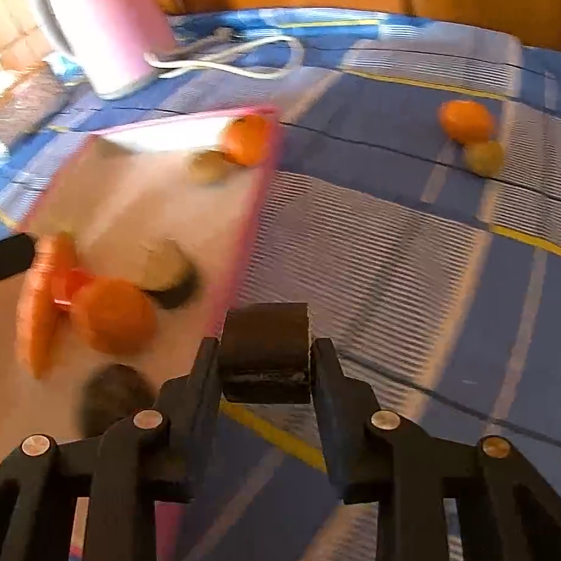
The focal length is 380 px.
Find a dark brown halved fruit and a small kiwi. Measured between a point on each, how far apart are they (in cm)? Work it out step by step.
Dark brown halved fruit: pixel (268, 341), depth ≈ 11.4 cm
Small kiwi: pixel (484, 156), depth ≈ 20.6 cm
Offset across the image ≈ 16.5 cm
Depth offset = 20.6 − 11.4 = 9.2 cm
Total distance = √(offset across the image² + depth offset²) = √(16.5² + 9.2²) = 18.9 cm
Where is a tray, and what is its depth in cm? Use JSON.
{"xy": [253, 213], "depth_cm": 21.0}
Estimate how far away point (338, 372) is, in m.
0.10
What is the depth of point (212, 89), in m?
0.40
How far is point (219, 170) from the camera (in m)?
0.26
